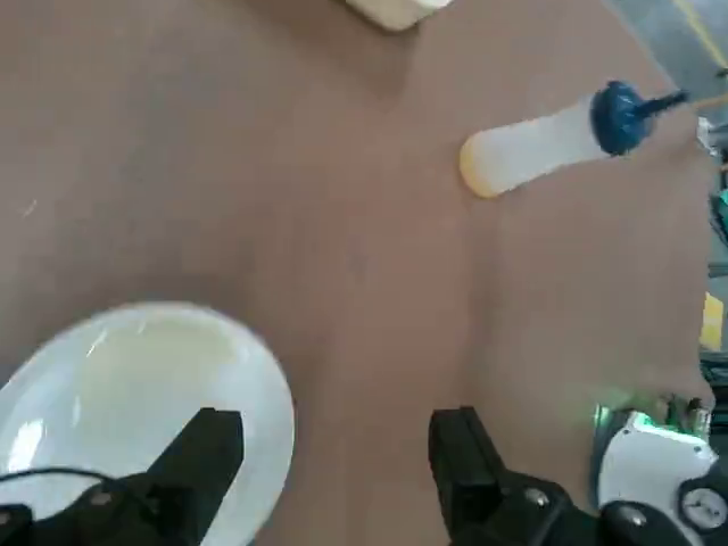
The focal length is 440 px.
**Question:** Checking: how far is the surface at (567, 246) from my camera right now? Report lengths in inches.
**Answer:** 22.2

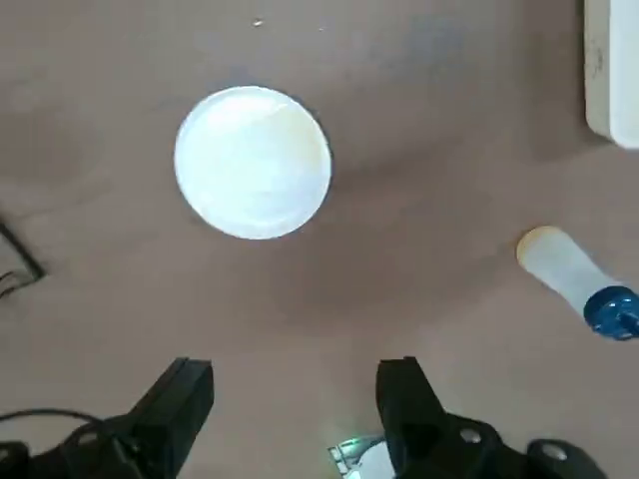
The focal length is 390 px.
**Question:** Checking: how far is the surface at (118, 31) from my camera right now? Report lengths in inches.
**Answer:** 16.3

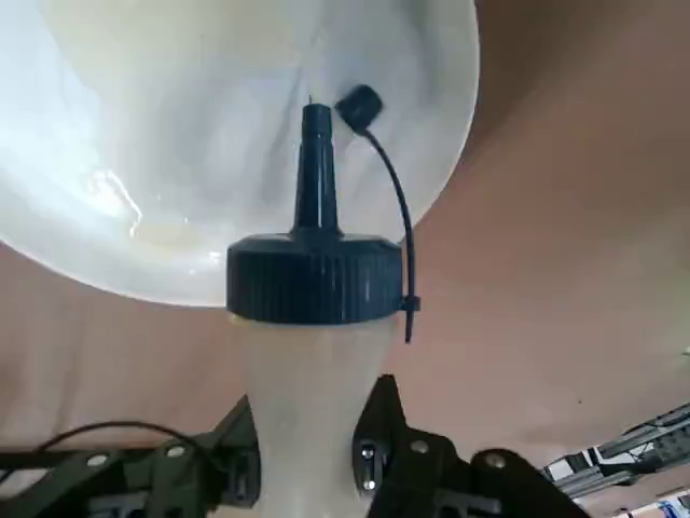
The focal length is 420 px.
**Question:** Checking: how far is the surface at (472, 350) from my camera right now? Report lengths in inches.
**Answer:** 13.8

